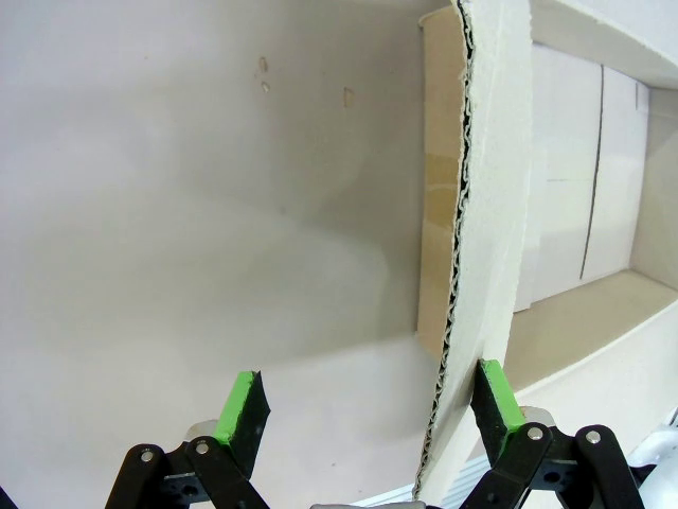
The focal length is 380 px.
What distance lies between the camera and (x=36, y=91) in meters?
0.164

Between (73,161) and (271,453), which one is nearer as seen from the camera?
(73,161)

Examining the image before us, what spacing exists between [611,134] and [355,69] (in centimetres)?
24.4

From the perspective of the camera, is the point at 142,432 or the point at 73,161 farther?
the point at 142,432

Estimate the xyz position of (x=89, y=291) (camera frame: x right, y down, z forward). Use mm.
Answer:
(-157, 18, 217)

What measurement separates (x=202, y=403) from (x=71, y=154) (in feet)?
0.668

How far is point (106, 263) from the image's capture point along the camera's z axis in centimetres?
21.9

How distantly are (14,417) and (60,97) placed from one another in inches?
9.23

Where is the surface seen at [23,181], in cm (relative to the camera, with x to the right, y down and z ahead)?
(-18.6, -4.9, 17.7)

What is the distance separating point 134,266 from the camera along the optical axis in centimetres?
22.8

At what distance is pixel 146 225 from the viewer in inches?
8.86

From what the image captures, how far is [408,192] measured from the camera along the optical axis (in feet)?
0.924

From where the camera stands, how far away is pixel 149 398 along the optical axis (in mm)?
260

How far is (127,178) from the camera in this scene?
210 millimetres

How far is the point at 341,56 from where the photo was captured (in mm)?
229

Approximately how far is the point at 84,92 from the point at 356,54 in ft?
0.578

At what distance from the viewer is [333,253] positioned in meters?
0.277

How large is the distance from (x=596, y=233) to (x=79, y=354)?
455 mm

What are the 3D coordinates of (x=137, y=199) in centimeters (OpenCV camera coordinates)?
(-12.0, -3.9, 21.7)

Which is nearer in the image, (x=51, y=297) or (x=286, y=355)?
(x=51, y=297)

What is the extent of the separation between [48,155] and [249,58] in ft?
0.452
